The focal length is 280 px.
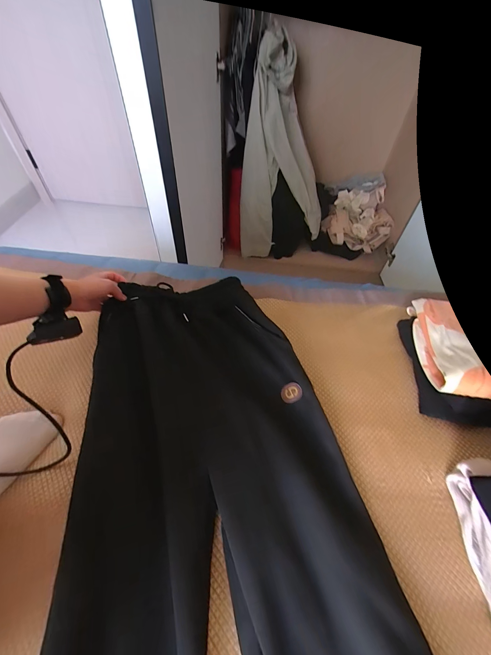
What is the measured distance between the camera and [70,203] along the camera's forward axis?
1868mm

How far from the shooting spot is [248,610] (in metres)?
0.302

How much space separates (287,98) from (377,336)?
843mm

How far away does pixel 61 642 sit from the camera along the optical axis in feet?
1.018

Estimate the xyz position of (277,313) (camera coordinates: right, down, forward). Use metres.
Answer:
(0.065, -0.029, 0.568)

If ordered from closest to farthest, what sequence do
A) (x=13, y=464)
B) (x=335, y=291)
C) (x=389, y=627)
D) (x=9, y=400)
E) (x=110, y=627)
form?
1. (x=389, y=627)
2. (x=110, y=627)
3. (x=13, y=464)
4. (x=9, y=400)
5. (x=335, y=291)

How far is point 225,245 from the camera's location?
1.228 metres

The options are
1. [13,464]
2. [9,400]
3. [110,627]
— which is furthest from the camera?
[9,400]

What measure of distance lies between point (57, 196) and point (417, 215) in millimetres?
2126

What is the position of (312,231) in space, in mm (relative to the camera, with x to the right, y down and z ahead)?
(291, -414, 1203)

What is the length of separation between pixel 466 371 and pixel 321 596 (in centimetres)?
33.7

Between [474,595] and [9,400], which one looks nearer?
[474,595]

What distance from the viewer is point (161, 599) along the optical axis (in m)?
0.350

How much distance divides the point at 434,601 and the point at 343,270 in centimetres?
116.3

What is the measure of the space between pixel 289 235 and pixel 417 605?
1.134 meters

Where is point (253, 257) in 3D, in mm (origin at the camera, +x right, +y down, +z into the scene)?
(37, -323, 1280)

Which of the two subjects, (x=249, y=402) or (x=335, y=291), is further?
(x=335, y=291)

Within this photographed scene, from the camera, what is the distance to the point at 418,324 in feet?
1.639

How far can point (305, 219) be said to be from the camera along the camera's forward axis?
3.769ft

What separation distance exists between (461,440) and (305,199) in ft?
3.070

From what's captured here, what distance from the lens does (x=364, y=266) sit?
50.44 inches

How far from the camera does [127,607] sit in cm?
34.1
